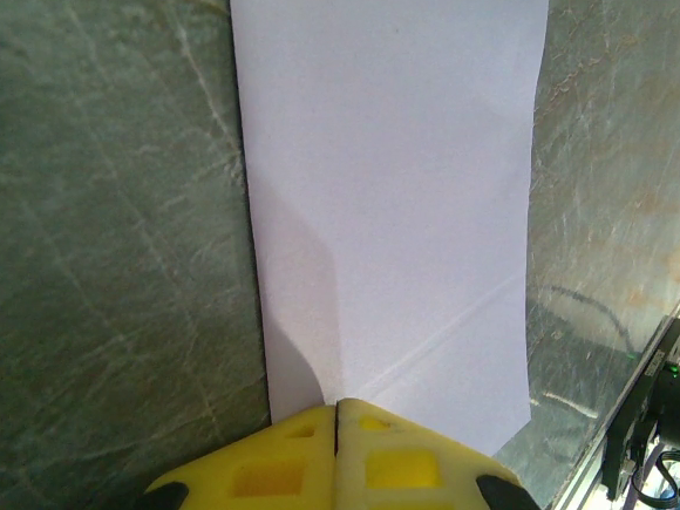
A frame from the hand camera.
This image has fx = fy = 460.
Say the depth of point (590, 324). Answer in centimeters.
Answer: 22.5 cm.
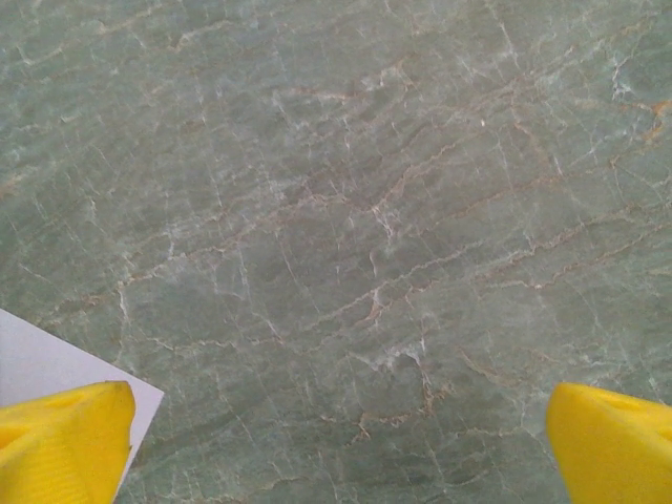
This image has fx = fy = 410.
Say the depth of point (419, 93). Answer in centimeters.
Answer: 23.3 cm.
